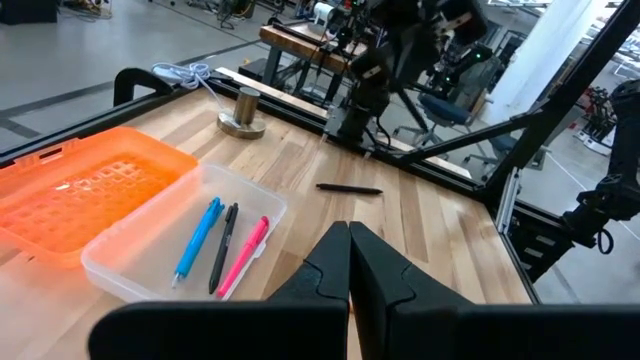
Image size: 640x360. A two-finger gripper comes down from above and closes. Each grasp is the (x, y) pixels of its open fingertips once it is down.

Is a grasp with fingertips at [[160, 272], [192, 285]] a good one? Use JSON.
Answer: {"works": false, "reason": "slips"}

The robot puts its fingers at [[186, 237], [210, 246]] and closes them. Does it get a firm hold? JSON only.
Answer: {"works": true}

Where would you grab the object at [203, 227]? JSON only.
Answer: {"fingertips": [[185, 233], [215, 242]]}

